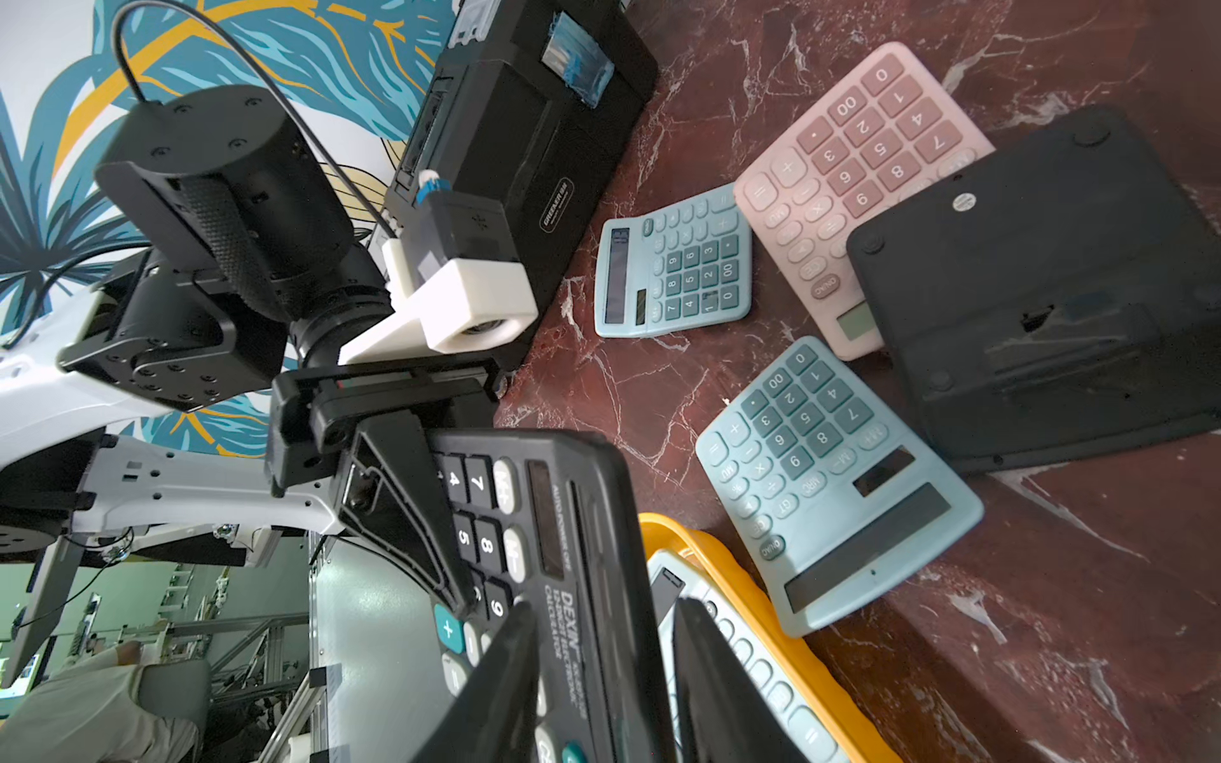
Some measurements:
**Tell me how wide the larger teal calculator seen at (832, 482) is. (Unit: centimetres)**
The larger teal calculator seen at (832, 482) is approximately 14.6 cm in width.

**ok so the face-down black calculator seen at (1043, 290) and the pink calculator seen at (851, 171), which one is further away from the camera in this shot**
From the camera's viewpoint, the farther of the face-down black calculator seen at (1043, 290) and the pink calculator seen at (851, 171) is the pink calculator.

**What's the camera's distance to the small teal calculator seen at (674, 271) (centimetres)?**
Relative to the camera, the small teal calculator seen at (674, 271) sits at a depth of 38.8 cm.

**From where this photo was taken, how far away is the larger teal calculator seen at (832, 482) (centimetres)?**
The z-distance from the camera to the larger teal calculator seen at (832, 482) is 25.6 cm.

